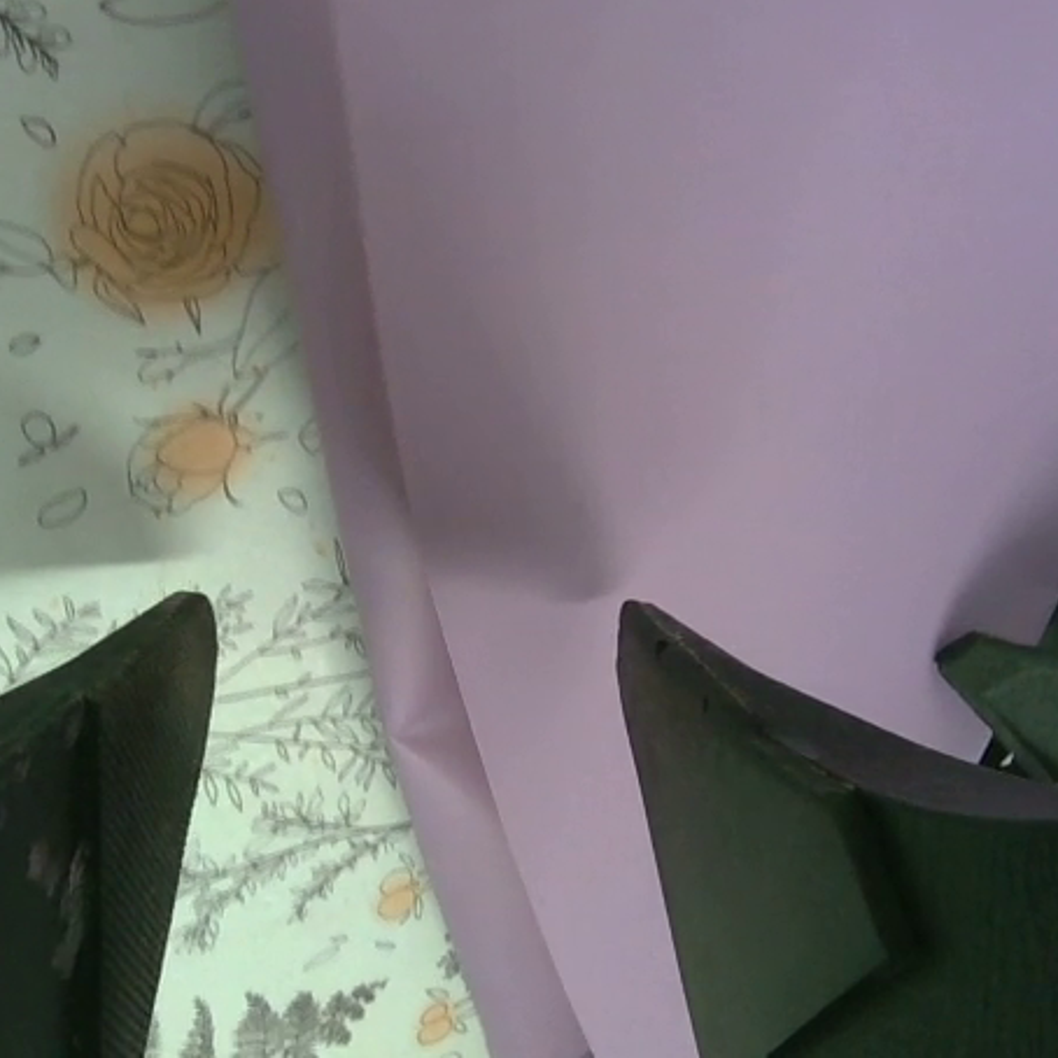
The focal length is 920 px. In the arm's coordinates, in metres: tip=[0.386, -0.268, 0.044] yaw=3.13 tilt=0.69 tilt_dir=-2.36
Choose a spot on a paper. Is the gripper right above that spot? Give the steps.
Paper: pixel (718, 290)
Going straight down, the gripper lands at: (335, 546)
Offset right in the picture ≈ 0.077 m
Offset up in the picture ≈ 0.044 m
Picture right, in the arm's axes = (cos(yaw), sin(yaw)) = (cos(3.13), sin(3.13)) = (-1.000, 0.012)
Picture up, in the arm's axes = (-sin(yaw), cos(yaw)) = (-0.012, -1.000)
Move = offset right * picture right + offset up * picture up = 0.077 * (-1.000, 0.012) + 0.044 * (-0.012, -1.000) = (-0.078, -0.043) m
Goal = tip + move = (0.386, -0.268) + (-0.078, -0.043) = (0.308, -0.311) m
Distance to move = sqrt((-0.078)^2 + (-0.043)^2) = 0.089 m
Lined up (within 0.02 m)? 0.089 >= 0.02, so no
